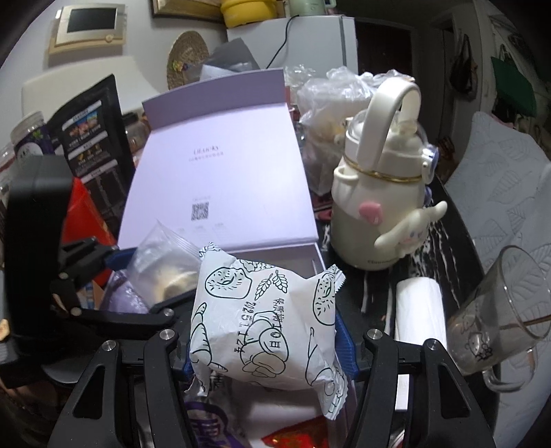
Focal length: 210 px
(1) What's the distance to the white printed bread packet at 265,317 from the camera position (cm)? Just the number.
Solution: 7.9
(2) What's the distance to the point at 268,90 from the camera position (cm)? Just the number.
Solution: 25.5
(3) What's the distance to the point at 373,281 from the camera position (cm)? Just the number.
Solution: 21.4
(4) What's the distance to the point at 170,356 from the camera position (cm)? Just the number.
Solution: 6.8
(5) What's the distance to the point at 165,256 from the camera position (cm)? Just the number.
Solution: 15.9
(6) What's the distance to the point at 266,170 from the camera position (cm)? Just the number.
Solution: 22.1
